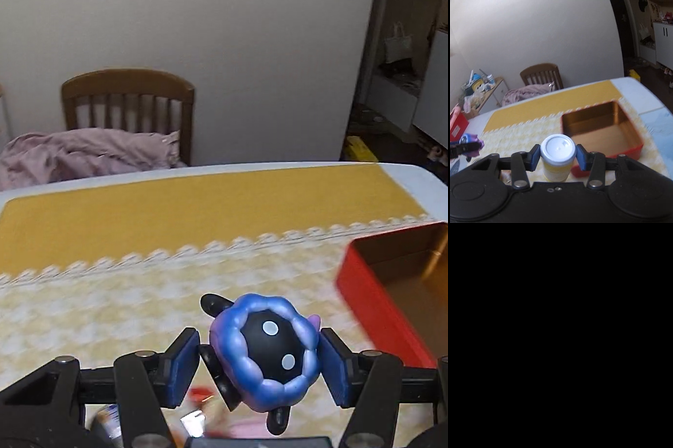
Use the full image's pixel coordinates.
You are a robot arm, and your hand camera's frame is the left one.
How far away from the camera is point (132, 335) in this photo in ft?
1.16

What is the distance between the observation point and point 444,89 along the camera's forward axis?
2078 millimetres

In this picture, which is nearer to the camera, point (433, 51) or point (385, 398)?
point (385, 398)

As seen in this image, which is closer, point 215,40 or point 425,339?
point 425,339

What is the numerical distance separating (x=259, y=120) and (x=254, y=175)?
2.577 feet

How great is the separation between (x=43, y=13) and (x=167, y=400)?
1173 mm

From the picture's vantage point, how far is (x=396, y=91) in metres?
2.58

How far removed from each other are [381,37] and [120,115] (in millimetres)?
2543

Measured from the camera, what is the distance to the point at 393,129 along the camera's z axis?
2.66 metres

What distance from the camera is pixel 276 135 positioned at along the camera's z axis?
1375mm

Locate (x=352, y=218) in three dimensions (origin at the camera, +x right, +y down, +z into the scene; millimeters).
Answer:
(192, -10, 524)

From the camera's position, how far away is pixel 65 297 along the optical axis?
38.7 centimetres

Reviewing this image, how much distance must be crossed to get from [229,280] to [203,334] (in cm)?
8.1

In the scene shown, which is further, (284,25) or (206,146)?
(206,146)

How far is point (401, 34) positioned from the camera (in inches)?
100.95

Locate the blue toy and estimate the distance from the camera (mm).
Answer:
(264, 358), 125 mm

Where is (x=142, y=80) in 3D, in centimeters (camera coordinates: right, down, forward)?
(-24.7, -42.7, 101.4)

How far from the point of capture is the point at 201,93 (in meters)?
1.20
